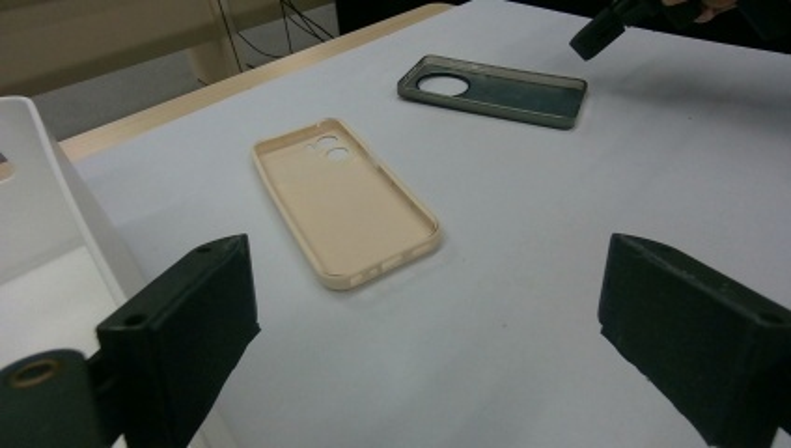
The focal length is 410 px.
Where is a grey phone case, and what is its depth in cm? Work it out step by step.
Pixel: (495, 88)
Endpoints: (403, 76), (581, 106)
Apparent size = sqrt((581 - 403)**2 + (106 - 76)**2) = 181 px
Real size ~ 17.3 cm
Depth = focal length * real size / apparent size = 410 * 17.3 / 181 = 39.2 cm
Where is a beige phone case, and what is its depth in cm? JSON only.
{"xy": [346, 200], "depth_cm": 28.6}
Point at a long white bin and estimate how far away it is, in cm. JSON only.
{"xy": [36, 187], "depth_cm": 23.4}
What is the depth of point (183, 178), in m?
0.316
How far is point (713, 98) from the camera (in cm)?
37.0
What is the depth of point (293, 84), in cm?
43.0
